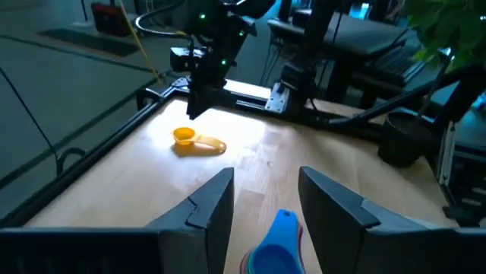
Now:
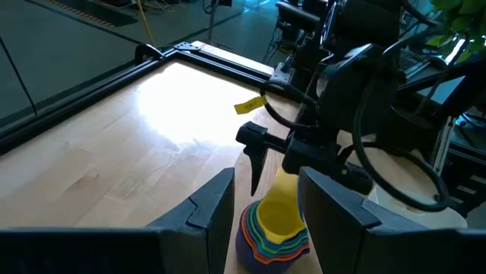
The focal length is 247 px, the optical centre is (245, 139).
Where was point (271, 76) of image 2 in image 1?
[268, 100]
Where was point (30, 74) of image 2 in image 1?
[47, 115]
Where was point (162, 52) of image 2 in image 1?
[161, 93]
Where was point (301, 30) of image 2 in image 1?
[294, 45]
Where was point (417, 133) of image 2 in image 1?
[417, 144]
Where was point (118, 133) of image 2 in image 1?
[127, 184]
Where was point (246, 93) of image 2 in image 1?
[247, 122]
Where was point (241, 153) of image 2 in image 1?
[244, 188]
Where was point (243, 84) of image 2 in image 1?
[242, 113]
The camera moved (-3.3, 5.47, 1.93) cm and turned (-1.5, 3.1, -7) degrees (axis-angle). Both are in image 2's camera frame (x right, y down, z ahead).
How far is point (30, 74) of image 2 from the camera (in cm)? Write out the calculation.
Same point in image 1: (47, 115)
Lens distortion: small
Without the rotation = (47, 115) rotated by (1.5, -3.1, 7) degrees = (28, 81)
Shift in y = 81 − 74 = 7 px, too small to triangulate
Depth ≈ 195.0 cm
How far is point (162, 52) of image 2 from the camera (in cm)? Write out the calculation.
Same point in image 1: (161, 93)
Lens distortion: small
Without the rotation = (161, 93) rotated by (1.5, -3.1, 7) degrees = (152, 74)
Shift in y = 74 − 52 = 22 px
Pixels from centre = 74 − 139 = -65 px
Depth = (focal length × move down − pixels from centre × move ahead) ÷ shift = (247 × 5.47 − (-65) × 1.93) ÷ 22 = (1351.09 − (-125.45)) ÷ 22 = 1476.54 ÷ 22 = 67.1 cm
